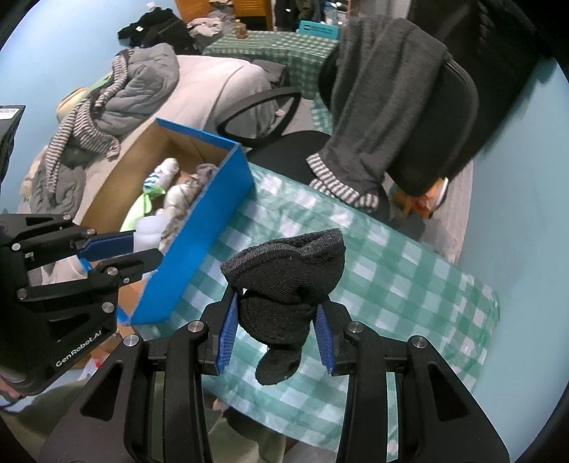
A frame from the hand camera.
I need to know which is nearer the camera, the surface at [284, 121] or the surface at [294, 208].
The surface at [294, 208]
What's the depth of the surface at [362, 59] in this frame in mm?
393 millimetres
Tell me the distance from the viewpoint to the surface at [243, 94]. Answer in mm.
999 millimetres
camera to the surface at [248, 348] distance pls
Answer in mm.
306 millimetres
